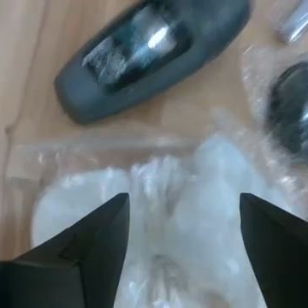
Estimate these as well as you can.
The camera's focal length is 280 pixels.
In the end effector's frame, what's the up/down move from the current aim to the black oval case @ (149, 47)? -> Up 59 mm.
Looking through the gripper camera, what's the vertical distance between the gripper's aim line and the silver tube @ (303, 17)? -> Up 83 mm.
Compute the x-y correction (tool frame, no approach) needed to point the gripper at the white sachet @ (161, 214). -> Left 11 mm, then down 18 mm.
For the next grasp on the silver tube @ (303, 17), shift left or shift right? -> Right.
